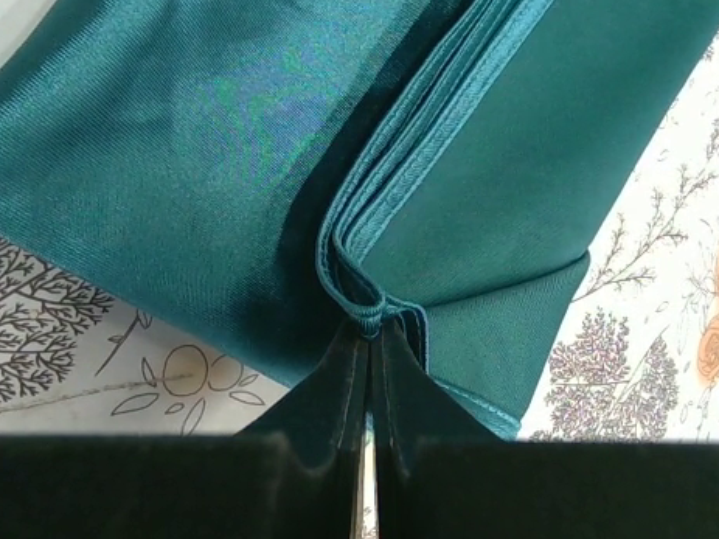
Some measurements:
depth of point (227, 177) (millimeters):
140
depth of point (603, 216) (millimeters):
207
depth of point (376, 0) (millimeters):
156
depth of point (114, 302) (millimeters):
139
depth of point (72, 174) (millimeters):
124
depth of point (292, 2) (millimeters):
143
